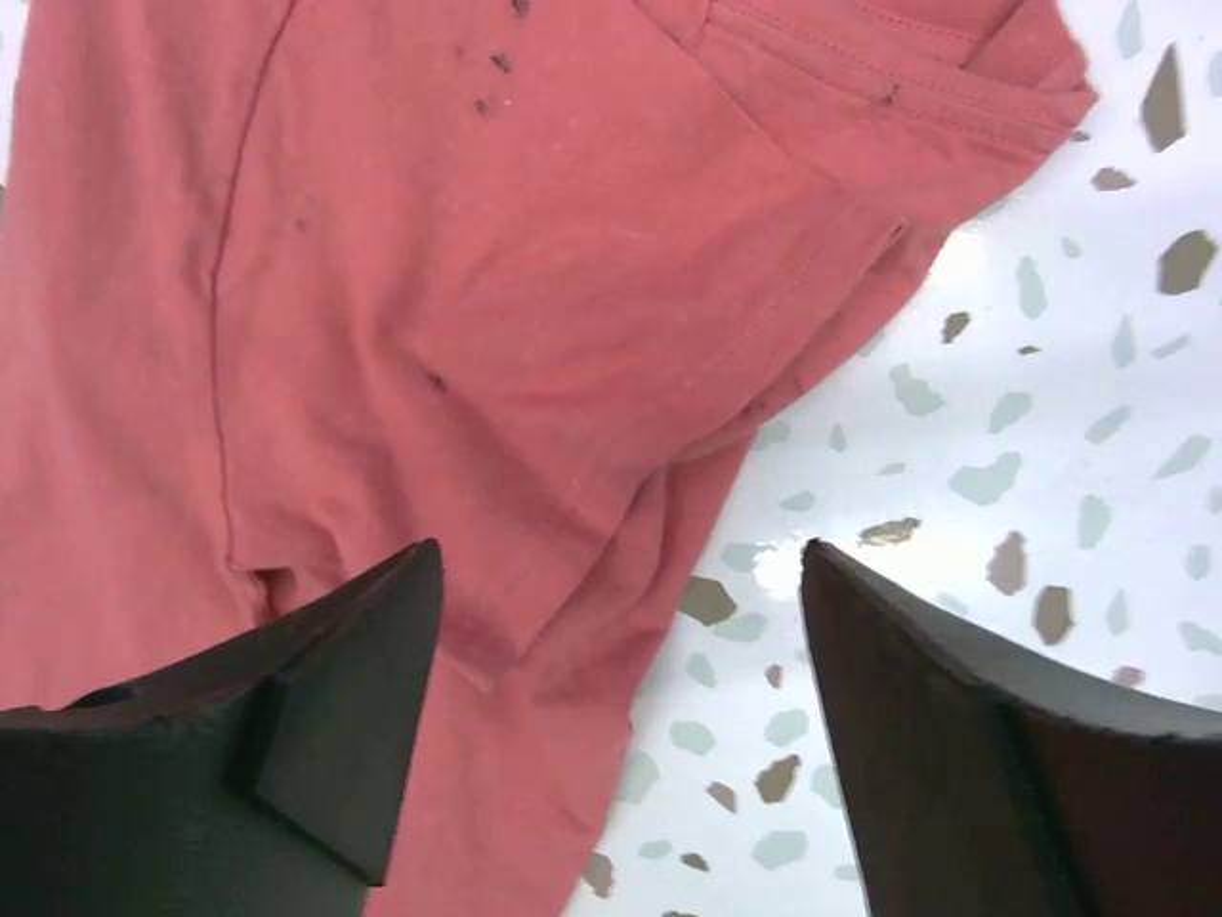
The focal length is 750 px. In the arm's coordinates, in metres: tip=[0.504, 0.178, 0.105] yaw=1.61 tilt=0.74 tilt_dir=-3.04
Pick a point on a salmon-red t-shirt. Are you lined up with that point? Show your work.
Salmon-red t-shirt: pixel (375, 276)
Where the gripper would land if lowered vertically: (640, 488)
Offset right in the image ~ -0.080 m
Offset up in the image ~ 0.065 m
Image right, in the arm's axes = (cos(yaw), sin(yaw)) = (cos(1.61), sin(1.61)) = (-0.039, 0.999)
Image up, in the arm's axes = (-sin(yaw), cos(yaw)) = (-0.999, -0.039)
Move = offset right * image right + offset up * image up = -0.080 * (-0.039, 0.999) + 0.065 * (-0.999, -0.039) = (-0.062, -0.082) m
New position = tip + move = (0.504, 0.178) + (-0.062, -0.082) = (0.442, 0.096) m
Distance to move = sqrt((-0.062)**2 + (-0.082)**2) = 0.103 m
Lined up (within 0.02 m)? 0.103 >= 0.02, so no
